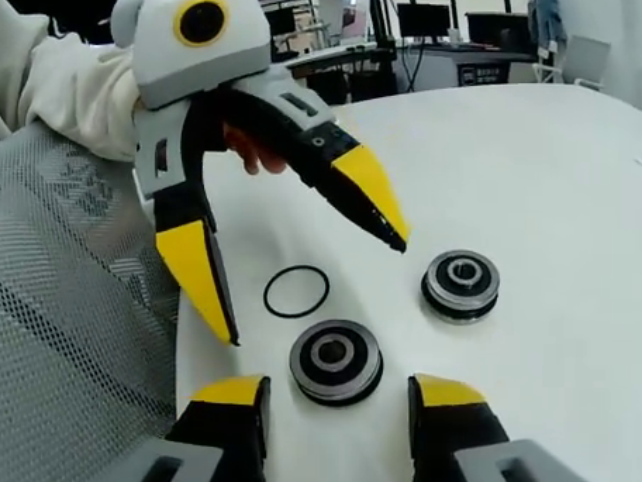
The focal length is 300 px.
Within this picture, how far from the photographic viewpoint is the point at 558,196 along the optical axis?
20.4 centimetres

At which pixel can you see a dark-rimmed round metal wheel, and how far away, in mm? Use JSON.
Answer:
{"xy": [338, 361], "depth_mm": 121}

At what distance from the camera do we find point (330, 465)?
99 millimetres

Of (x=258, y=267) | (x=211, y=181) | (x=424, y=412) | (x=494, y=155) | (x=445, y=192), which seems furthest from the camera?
(x=211, y=181)

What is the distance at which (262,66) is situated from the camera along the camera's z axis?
0.480ft

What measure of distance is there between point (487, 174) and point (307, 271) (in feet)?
0.652

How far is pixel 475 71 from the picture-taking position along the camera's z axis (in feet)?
5.413

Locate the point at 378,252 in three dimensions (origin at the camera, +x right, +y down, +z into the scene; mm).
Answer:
(38, 8, 198)

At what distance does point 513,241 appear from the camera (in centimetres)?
17.7

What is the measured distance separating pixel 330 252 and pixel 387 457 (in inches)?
5.45

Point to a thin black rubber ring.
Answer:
(296,291)

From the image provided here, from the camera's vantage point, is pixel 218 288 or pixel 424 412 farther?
pixel 218 288

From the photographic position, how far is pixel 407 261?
186 mm

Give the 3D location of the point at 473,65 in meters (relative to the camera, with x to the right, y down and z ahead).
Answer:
(1.057, -1.230, 1.621)

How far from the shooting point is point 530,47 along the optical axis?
156.2 centimetres

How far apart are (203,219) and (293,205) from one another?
165 millimetres

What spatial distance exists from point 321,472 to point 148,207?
0.137 meters

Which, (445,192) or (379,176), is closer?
(379,176)

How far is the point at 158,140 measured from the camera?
12.4 centimetres
